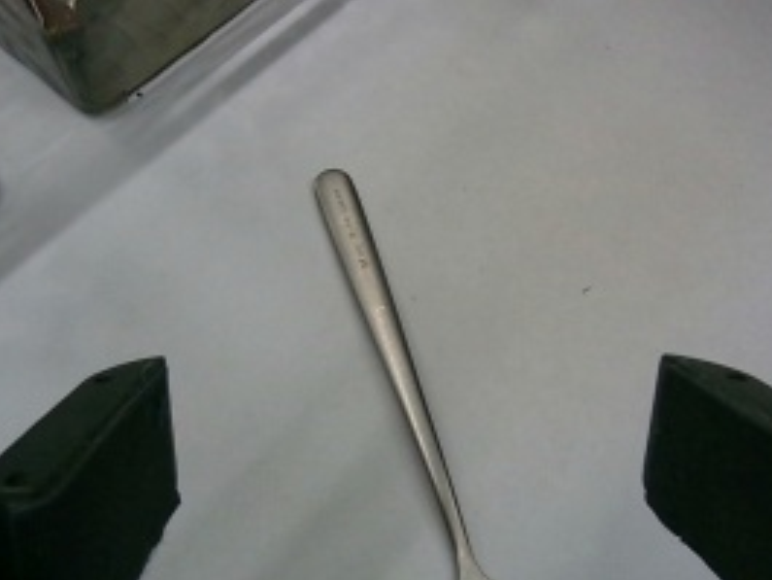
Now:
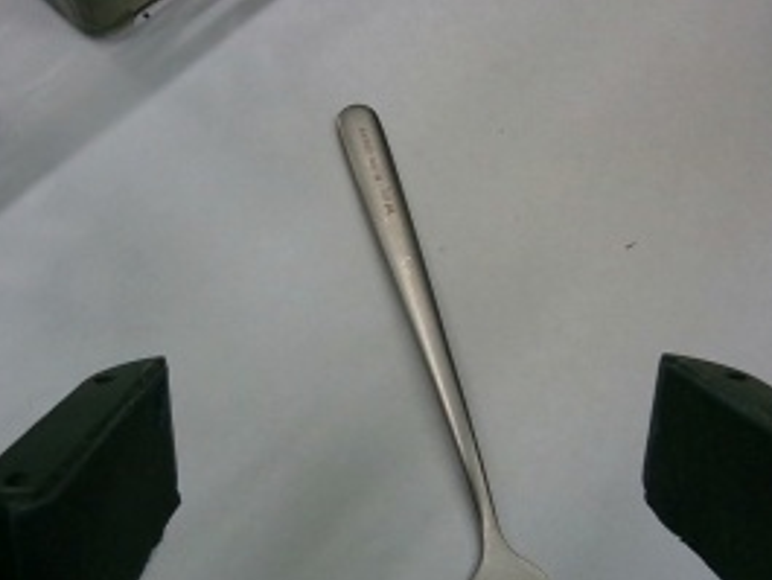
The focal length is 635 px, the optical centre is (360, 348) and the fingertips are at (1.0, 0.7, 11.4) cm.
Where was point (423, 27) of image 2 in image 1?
[391, 96]
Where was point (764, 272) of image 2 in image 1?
[710, 309]
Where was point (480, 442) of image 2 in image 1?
[452, 475]
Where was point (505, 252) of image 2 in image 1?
[471, 299]
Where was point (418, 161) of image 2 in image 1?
[389, 219]
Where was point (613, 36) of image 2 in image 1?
[564, 100]
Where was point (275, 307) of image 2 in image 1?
[259, 356]
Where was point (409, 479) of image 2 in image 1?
[387, 511]
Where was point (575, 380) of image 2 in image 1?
[539, 414]
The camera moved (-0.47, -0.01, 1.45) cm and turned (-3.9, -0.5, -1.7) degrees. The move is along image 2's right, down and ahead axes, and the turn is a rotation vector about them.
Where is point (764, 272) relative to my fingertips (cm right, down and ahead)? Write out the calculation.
In image 1: (710, 309)
Lens distortion: small
Corrected for the turn = (710, 309) rotated by (3.9, 0.5, 1.7) degrees = (721, 276)
Shift in x = 721 - 764 = -43 px
Pixels from centre = 721 - 360 = 361 px
Depth = (focal length * move right - pixels from centre * move ahead) / shift = (635 * (-0.47) - 361 * 1.45) / (-43) = (-298.45 - 523.45) / (-43) = -821.9 / (-43) = 19.1 cm
Right of the camera = (x - centre x) * depth / focal length = (764 - 360) * 19.1 / 635 = 12.2 cm
Down from the camera = (y - centre y) * depth / focal length = (272 - 348) * 19.1 / 635 = -2.3 cm
From the fingertips = (right, down, depth) - fingertips = (12.2, -2.3, 19.1) - (1.0, 0.7, 11.4) = (11.2, -3.0, 7.7) cm
If I closed now, would that point be between the fingertips? no
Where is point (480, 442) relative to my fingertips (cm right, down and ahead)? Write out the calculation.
In image 1: (452, 475)
Lens distortion: small
Corrected for the turn = (452, 475) rotated by (3.9, 0.5, 1.7) degrees = (453, 433)
Shift in x = 453 - 480 = -27 px
Pixels from centre = 453 - 360 = 93 px
Depth = (focal length * move right - pixels from centre * move ahead) / shift = (635 * (-0.47) - 93 * 1.45) / (-27) = (-298.45 - 134.85) / (-27) = -433.3 / (-27) = 16.0 cm
Right of the camera = (x - centre x) * depth / focal length = (480 - 360) * 16.0 / 635 = 3.0 cm
Down from the camera = (y - centre y) * depth / focal length = (442 - 348) * 16.0 / 635 = 2.4 cm
From the fingertips = (right, down, depth) - fingertips = (3.0, 2.4, 16.0) - (1.0, 0.7, 11.4) = (2.0, 1.7, 4.6) cm
If I closed now, would that point be between the fingertips? no
